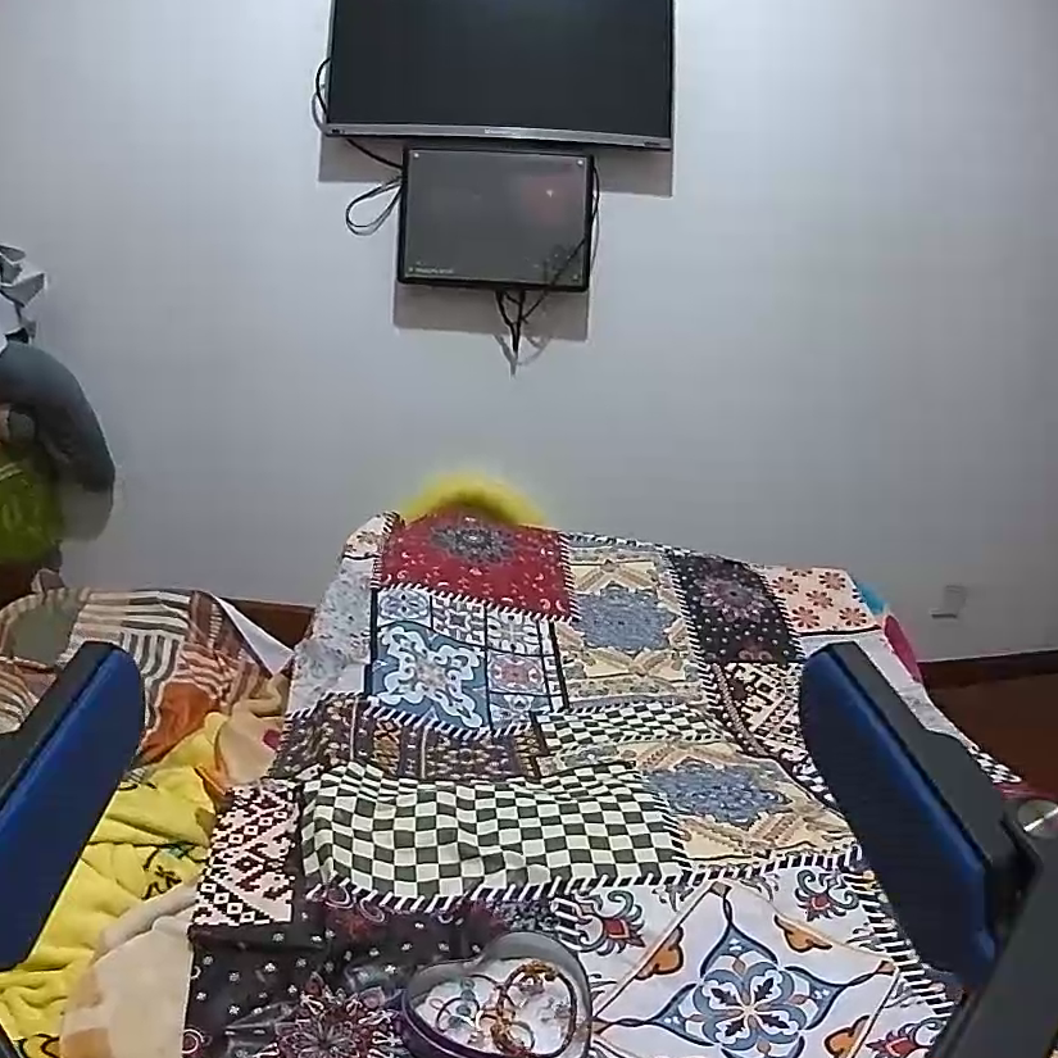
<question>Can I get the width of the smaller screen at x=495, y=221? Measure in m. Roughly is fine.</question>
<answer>~0.40 m</answer>
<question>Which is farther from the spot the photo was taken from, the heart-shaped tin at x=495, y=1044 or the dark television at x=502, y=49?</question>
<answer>the dark television</answer>
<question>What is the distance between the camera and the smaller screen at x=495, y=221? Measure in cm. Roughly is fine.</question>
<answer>~157 cm</answer>
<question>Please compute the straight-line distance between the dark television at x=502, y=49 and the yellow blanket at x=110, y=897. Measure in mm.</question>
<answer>~1586 mm</answer>
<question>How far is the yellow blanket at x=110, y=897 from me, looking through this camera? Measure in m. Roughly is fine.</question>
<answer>~0.46 m</answer>
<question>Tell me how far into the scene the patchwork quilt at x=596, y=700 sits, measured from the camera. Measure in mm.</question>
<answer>~797 mm</answer>
